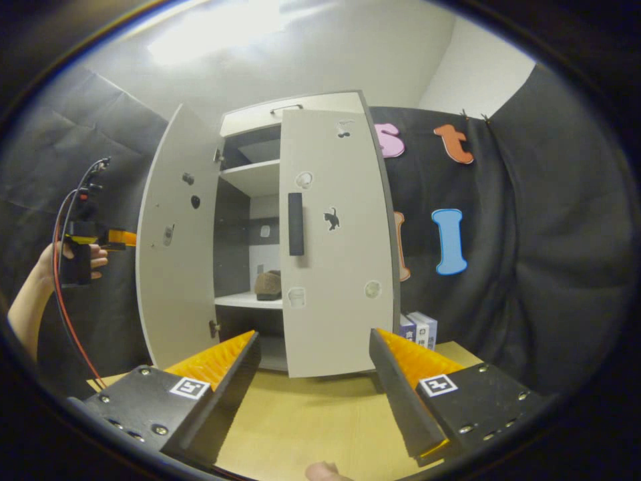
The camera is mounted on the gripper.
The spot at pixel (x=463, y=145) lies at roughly 0.842 m from the camera.
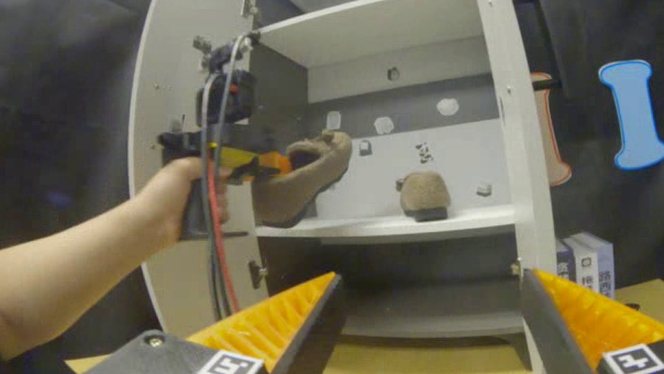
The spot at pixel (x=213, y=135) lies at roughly 0.369 m from the camera.
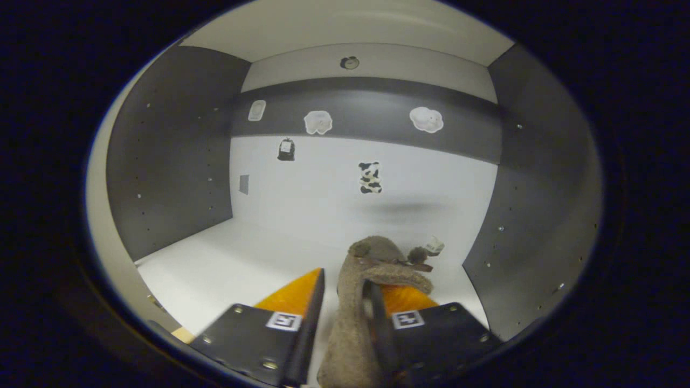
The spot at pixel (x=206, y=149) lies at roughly 0.241 m from the camera.
